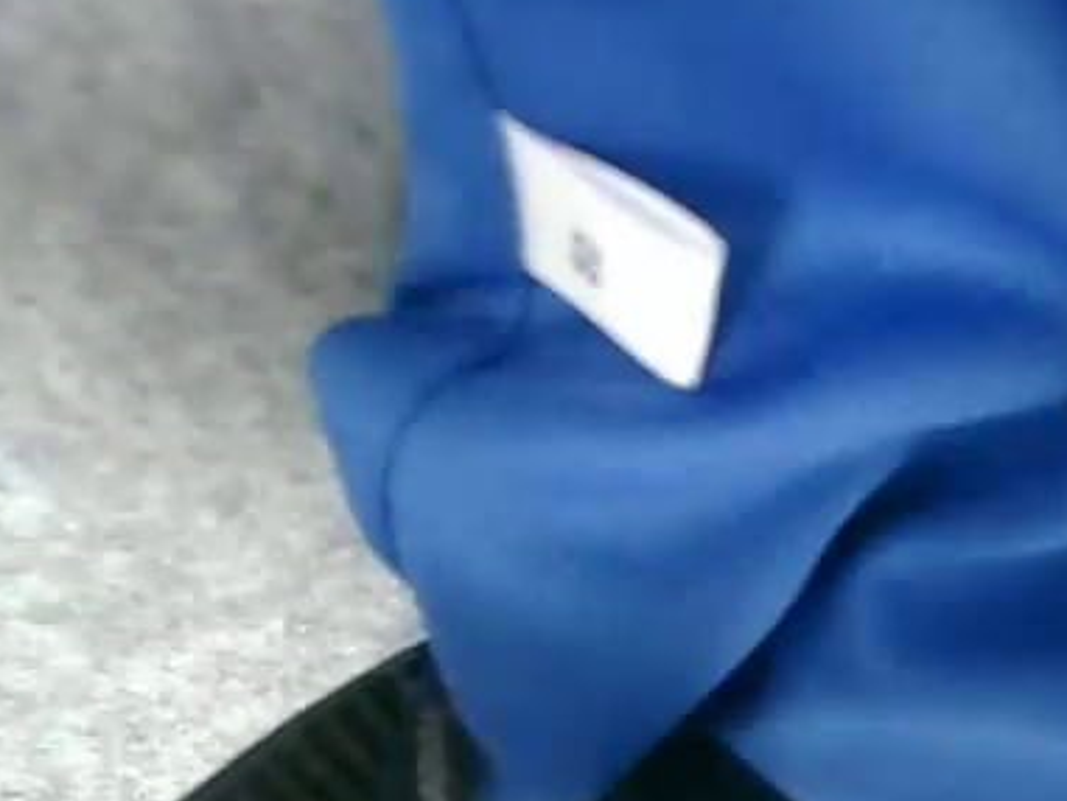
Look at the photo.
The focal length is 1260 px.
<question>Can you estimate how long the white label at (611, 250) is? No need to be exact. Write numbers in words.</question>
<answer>eighteen millimetres</answer>
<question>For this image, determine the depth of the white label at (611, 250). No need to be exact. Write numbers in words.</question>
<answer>eighty-seven millimetres</answer>
